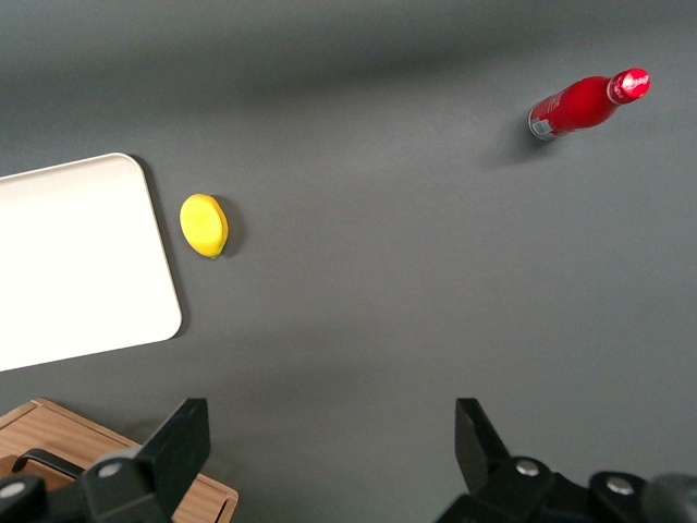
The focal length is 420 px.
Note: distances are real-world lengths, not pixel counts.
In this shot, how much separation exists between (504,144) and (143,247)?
519mm

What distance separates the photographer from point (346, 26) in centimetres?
54.2

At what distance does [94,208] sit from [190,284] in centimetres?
16.8

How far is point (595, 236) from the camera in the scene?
582mm

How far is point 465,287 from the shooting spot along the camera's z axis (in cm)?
59.5

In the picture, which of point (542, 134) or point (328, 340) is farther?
point (328, 340)

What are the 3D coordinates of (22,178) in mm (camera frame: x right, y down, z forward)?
(-458, -116, 575)

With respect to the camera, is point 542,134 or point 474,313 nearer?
point 542,134

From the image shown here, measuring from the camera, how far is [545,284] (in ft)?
1.946

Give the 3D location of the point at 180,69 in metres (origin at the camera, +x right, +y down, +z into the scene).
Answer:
(-0.230, -0.256, 0.553)

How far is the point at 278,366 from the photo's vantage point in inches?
24.33

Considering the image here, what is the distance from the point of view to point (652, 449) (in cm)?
63.2

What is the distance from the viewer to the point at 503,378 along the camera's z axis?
616 mm

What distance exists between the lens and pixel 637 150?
563 millimetres

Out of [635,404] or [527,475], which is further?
[635,404]

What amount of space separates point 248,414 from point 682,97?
748 mm

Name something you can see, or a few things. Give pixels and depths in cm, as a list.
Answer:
- cabinet (77,441): 59.3 cm

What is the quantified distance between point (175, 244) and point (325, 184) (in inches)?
8.95
